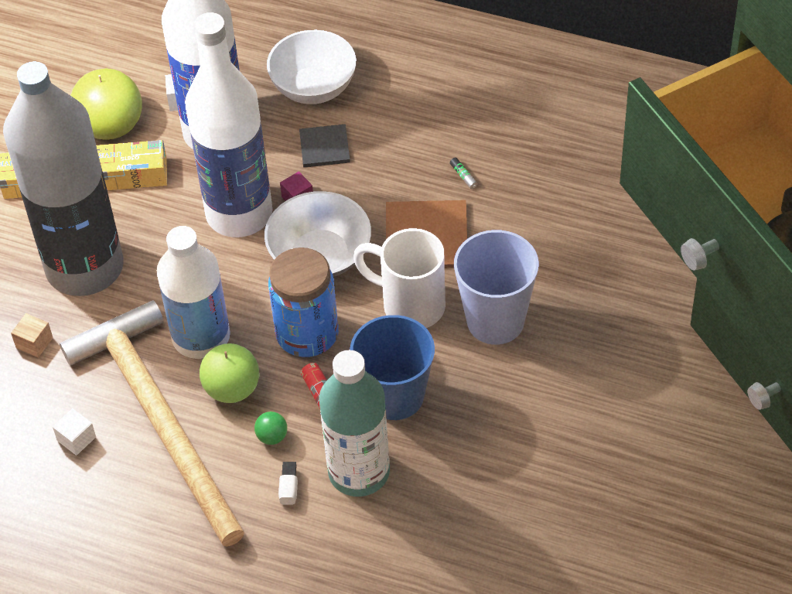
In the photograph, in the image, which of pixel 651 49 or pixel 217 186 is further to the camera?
pixel 651 49

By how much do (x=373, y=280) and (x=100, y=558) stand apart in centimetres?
42.1

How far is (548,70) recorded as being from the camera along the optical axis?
7.621ft

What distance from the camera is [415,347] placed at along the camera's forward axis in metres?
2.03

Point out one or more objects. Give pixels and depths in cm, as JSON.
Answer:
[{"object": "block", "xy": [32, 335], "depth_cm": 208.6}, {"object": "plug", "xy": [288, 483], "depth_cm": 198.1}]

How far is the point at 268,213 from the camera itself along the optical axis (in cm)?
219.6

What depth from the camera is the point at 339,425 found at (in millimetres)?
1884

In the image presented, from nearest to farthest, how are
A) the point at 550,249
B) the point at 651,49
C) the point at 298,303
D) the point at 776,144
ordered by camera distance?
the point at 776,144 → the point at 298,303 → the point at 550,249 → the point at 651,49

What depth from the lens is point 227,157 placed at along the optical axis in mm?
2080

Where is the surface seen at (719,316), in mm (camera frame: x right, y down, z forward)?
(331, 20, 2009)

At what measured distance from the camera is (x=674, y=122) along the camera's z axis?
5.482 ft

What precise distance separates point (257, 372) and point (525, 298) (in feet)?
0.95

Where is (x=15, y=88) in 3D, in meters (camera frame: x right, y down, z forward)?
(-0.452, -0.248, 2.336)

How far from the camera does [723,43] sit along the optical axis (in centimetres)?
235.4

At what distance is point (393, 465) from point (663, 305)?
13.79 inches

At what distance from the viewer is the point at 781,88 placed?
5.887 feet

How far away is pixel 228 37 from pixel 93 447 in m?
0.47

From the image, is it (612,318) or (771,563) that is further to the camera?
(612,318)
